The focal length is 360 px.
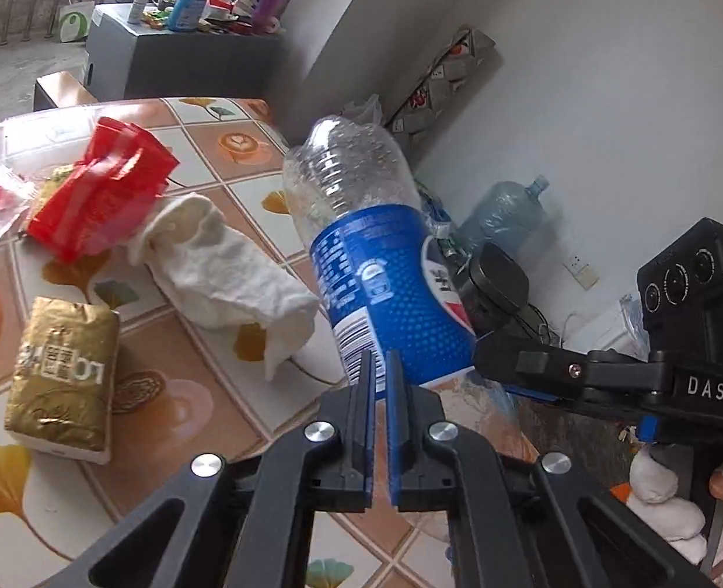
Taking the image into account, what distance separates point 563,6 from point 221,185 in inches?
63.06

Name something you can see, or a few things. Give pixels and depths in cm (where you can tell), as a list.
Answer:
- white crumpled cloth (226, 263): 18.3 cm
- gold packet (62, 368)
- grey cabinet (173, 53): 67.7 cm
- red plastic bag (97, 193): 15.8 cm
- large blue water jug (506, 211)
- tiled tablecloth (191, 409): 17.4 cm

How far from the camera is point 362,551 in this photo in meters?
0.167

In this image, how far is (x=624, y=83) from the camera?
3.188ft

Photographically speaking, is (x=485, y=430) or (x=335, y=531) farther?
(x=485, y=430)

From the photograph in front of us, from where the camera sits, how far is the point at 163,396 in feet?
0.556

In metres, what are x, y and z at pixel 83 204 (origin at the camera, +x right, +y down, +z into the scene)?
(-0.161, -0.048, 0.156)

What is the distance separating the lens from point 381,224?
16.0cm

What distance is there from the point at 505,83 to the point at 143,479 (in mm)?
1651

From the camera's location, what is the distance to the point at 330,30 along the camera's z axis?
965 millimetres

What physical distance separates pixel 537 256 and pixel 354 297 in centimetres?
155.9

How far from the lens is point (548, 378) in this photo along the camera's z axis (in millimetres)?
123

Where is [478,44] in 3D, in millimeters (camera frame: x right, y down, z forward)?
(450, -977, 1106)

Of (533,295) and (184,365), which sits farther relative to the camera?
(533,295)

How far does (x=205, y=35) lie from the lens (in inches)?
27.88

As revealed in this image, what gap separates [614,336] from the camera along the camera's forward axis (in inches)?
46.09

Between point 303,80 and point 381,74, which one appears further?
point 381,74

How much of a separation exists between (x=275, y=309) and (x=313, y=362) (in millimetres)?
63
